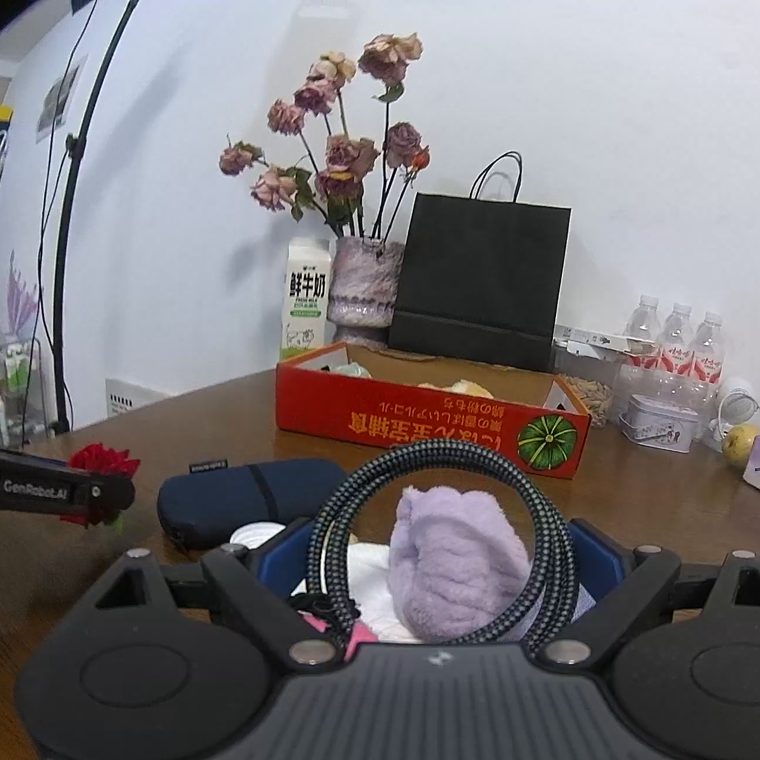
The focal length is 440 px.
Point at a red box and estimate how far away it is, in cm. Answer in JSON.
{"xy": [432, 424], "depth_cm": 42.5}
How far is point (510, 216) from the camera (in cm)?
59.3
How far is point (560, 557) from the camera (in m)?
0.12
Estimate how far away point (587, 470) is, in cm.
46.2
